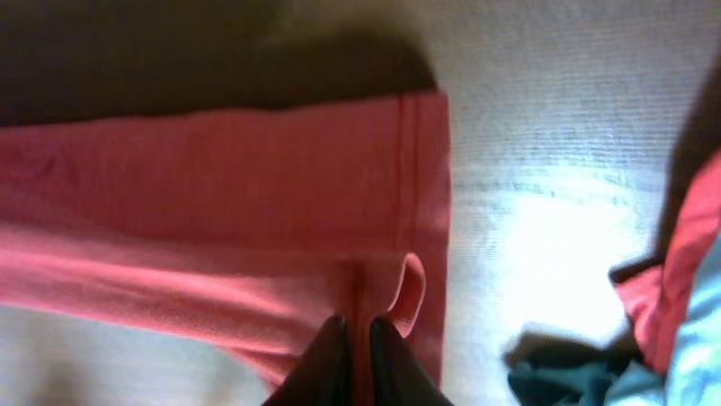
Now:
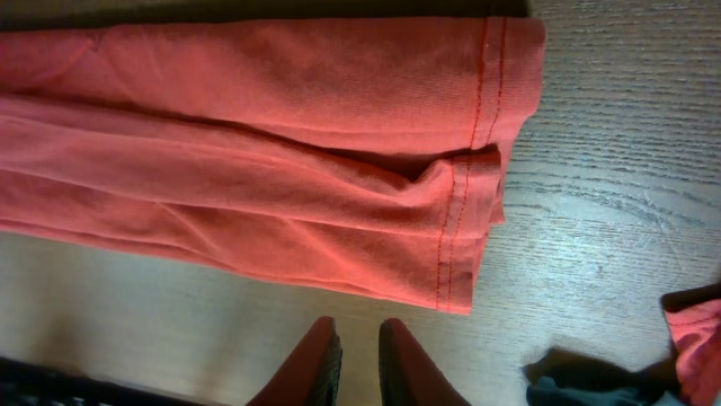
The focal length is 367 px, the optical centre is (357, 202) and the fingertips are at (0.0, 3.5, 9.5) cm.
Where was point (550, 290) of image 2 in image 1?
[511, 279]
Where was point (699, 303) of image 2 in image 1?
[639, 273]
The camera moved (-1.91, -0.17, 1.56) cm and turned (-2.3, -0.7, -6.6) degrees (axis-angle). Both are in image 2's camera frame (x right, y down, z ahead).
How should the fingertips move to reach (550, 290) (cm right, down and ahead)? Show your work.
Same point in image 1: (511, 279)
Lens distortion: small
Without the rotation = (511, 279) rotated by (2.3, 0.7, 6.6) degrees = (506, 281)
Shift in x = 506 - 550 = -44 px
Pixels from centre = 506 - 357 = 149 px
Depth = (focal length * move right - pixels from centre * move ahead) / shift = (367 * (-1.91) - 149 * 1.56) / (-44) = (-700.97 - 232.44) / (-44) = -933.41 / (-44) = 21.2 cm
Right of the camera ~ 11.3 cm
Down from the camera ~ 5.1 cm
Offset = (right, down, depth) - fingertips = (11.3, 5.1, 21.2) - (0.0, 3.5, 9.5) = (11.3, 1.6, 11.7) cm
Is that point where the fingertips would close? no
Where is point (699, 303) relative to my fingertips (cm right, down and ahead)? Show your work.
Same point in image 1: (639, 273)
Lens distortion: small
Without the rotation = (639, 273) rotated by (2.3, 0.7, 6.6) degrees = (634, 291)
Shift in x = 634 - 699 = -65 px
Pixels from centre = 634 - 357 = 277 px
Depth = (focal length * move right - pixels from centre * move ahead) / shift = (367 * (-1.91) - 277 * 1.56) / (-65) = (-700.97 - 432.12) / (-65) = -1133.09 / (-65) = 17.4 cm
Right of the camera ~ 16.4 cm
Down from the camera ~ 4.9 cm
Offset = (right, down, depth) - fingertips = (16.4, 4.9, 17.4) - (0.0, 3.5, 9.5) = (16.4, 1.4, 7.9) cm
Is that point where the fingertips would close? no
